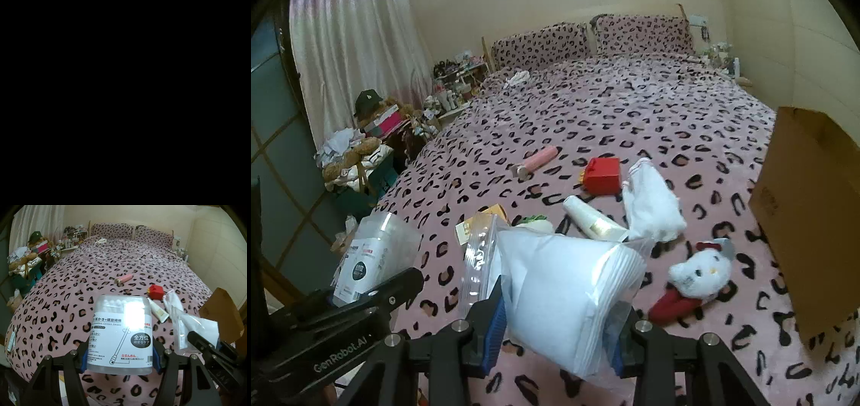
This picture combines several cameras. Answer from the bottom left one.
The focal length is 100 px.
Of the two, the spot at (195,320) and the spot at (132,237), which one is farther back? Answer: the spot at (132,237)
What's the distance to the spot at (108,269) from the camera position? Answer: around 1.7 ft
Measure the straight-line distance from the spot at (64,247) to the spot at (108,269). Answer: around 5.0 ft
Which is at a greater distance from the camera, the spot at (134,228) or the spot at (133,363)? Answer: the spot at (134,228)
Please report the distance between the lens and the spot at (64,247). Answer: around 4.2 ft
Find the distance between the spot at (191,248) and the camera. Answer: around 4.1 ft
